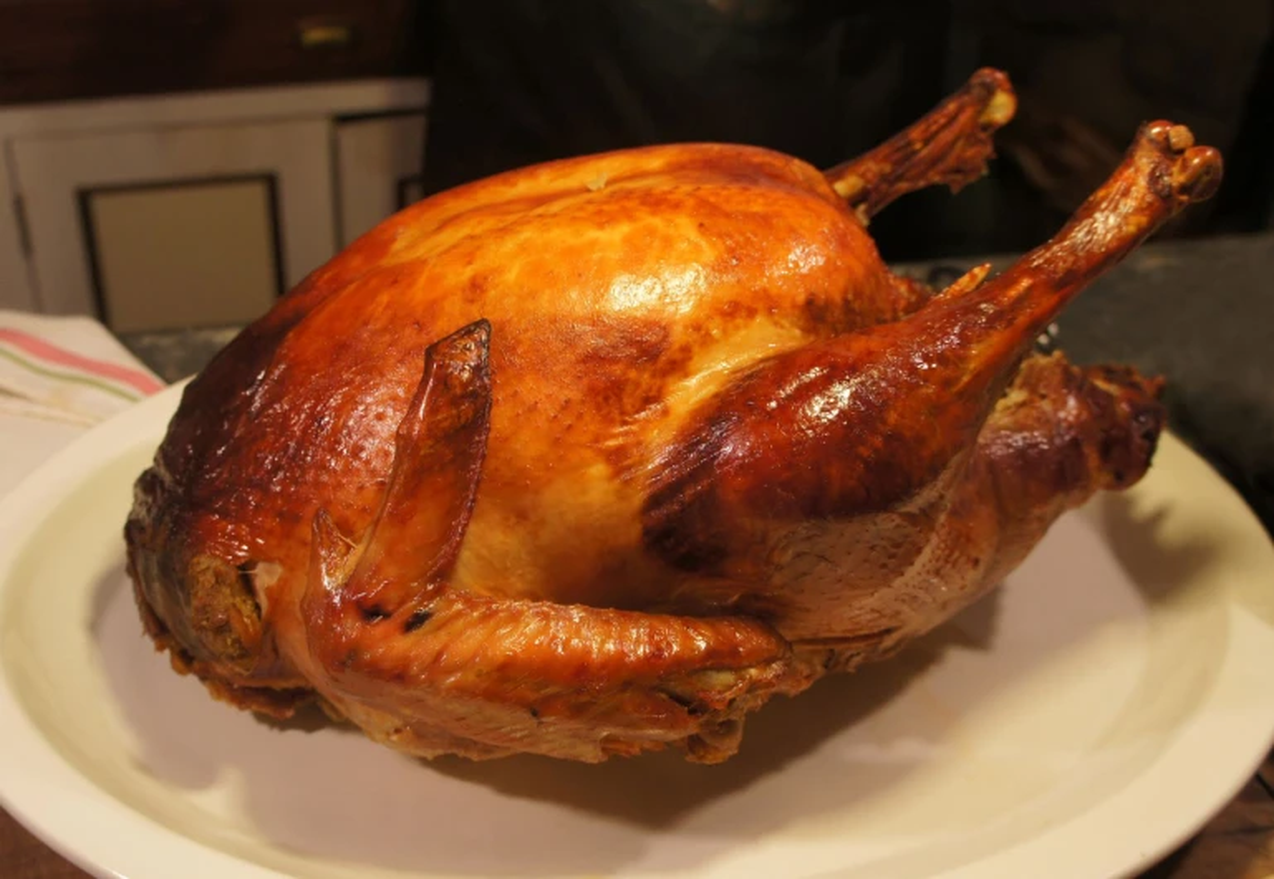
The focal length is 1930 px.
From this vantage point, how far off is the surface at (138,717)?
Close to 72.0 centimetres.
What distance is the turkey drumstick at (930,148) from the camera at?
I'd estimate 79.9 centimetres.
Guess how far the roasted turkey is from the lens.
64.9 centimetres or so.
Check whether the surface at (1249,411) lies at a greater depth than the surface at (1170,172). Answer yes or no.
yes
